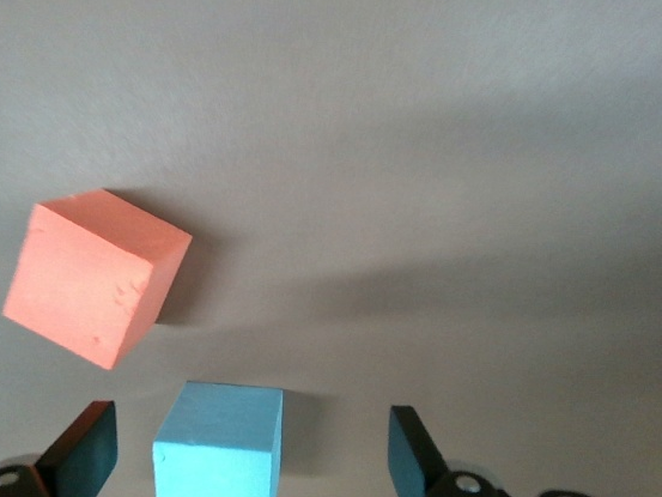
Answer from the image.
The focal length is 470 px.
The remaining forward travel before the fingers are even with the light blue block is 2.6 in.
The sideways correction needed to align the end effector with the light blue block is 0.8 in to the left.
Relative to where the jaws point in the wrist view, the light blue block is 1.8 in down.
